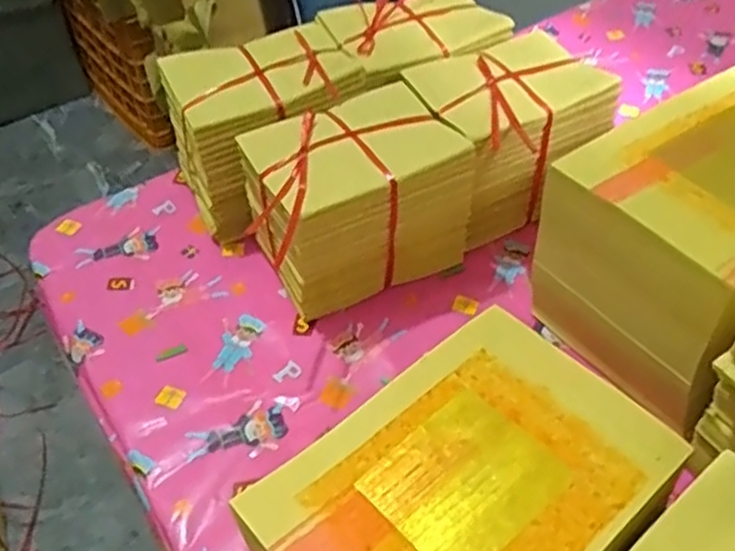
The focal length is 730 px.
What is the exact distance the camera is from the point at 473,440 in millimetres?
449

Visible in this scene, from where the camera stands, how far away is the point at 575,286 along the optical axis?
1.839ft

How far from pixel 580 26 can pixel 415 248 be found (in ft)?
1.616

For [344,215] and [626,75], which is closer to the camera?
[344,215]

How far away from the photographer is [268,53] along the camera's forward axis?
0.705 metres

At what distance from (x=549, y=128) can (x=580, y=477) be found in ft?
1.034

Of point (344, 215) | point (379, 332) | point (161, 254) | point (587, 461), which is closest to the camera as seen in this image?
point (587, 461)

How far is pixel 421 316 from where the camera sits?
62.5 centimetres

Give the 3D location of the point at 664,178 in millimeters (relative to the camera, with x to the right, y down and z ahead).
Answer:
(208, -68, 510)

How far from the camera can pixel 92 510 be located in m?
1.317

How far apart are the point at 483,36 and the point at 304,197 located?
272mm

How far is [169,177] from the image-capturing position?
751 mm

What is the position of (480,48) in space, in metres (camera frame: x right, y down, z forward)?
(0.106, -0.212, 0.682)

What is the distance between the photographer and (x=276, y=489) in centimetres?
42.8

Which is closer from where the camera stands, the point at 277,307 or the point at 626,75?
the point at 277,307

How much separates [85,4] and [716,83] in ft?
5.421

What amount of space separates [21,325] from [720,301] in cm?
154.6

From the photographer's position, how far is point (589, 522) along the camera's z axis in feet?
1.353

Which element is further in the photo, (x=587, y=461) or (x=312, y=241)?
(x=312, y=241)

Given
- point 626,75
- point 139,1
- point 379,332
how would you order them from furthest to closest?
1. point 139,1
2. point 626,75
3. point 379,332

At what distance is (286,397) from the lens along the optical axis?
0.574 meters

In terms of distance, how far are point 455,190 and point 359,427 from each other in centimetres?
22.6

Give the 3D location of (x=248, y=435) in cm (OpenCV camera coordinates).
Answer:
(-8.9, 12.1, 55.0)
